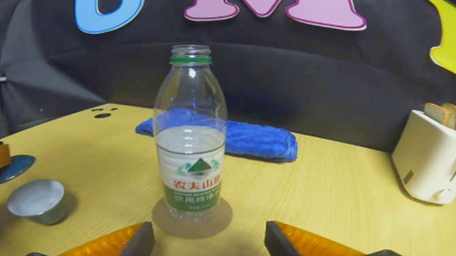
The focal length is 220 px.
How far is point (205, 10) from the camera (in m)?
0.403
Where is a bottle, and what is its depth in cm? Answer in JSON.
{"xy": [190, 112], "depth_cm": 15.8}
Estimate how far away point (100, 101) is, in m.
0.672
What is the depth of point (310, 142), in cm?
46.8
